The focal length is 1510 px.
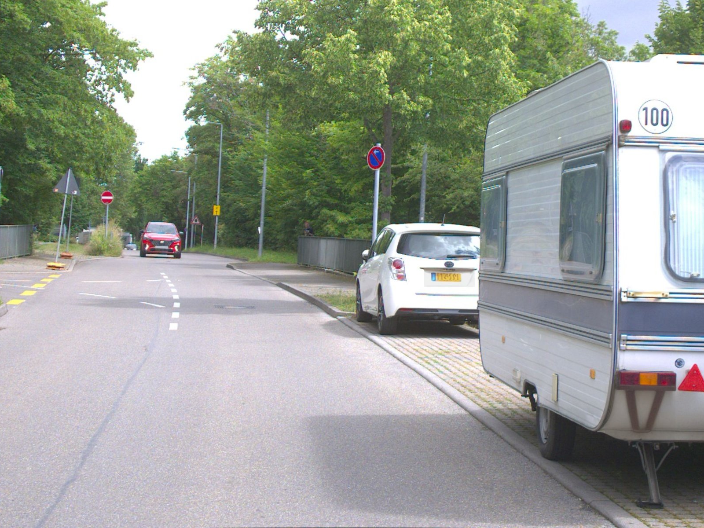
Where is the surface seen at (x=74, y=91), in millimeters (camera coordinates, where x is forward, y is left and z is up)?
(51828, 9567, 5922)

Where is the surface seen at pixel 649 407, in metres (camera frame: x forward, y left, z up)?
(7.90, -1.55, -0.74)

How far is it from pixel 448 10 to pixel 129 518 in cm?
2010

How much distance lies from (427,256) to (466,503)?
42.2 feet

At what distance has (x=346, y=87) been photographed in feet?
88.5

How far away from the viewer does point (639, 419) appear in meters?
7.89

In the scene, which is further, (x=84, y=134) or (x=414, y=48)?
(x=84, y=134)

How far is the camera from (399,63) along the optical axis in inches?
1028

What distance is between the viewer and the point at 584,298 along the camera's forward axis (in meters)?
8.79

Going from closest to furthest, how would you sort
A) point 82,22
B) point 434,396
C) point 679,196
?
point 679,196 → point 434,396 → point 82,22

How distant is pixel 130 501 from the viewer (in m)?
8.60

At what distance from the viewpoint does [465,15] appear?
27.7 meters

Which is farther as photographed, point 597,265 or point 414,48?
point 414,48

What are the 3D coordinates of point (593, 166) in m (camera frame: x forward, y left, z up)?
(8.71, -1.39, 0.56)

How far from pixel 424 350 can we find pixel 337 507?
10604 mm

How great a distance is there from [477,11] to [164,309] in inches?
315

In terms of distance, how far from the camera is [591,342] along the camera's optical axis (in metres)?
8.49

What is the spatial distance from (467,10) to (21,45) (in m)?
24.0

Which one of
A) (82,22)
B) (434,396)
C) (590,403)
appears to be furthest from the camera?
(82,22)

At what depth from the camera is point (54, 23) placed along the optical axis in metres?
50.1

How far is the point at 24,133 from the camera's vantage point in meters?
51.1

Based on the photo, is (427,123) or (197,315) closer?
(197,315)

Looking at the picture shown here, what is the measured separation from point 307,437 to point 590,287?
3415 mm
